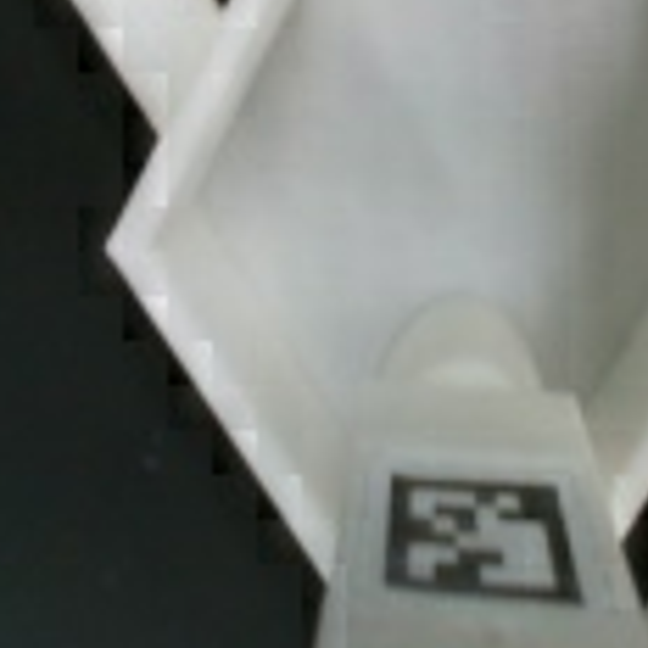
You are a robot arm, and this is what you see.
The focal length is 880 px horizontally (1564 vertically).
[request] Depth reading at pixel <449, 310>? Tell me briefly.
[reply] 0.148 m, roughly.
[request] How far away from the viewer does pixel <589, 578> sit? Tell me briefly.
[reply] Close to 0.086 m.
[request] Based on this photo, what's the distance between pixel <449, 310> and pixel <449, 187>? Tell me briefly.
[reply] Looks like 0.012 m.
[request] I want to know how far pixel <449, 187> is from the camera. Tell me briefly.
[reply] Around 0.148 m.
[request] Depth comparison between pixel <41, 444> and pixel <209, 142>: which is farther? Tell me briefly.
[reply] That would be pixel <41, 444>.
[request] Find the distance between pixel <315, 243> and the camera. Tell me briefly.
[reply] 0.152 m or so.
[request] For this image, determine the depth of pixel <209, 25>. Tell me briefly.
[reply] Somewhere near 0.137 m.
